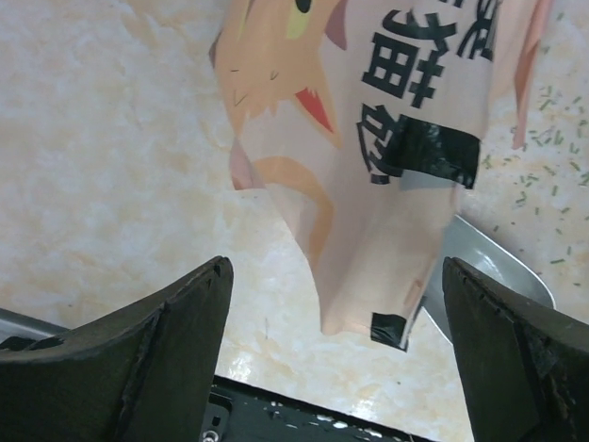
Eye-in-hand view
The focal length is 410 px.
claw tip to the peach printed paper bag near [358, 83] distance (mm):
67
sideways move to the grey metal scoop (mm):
right 103
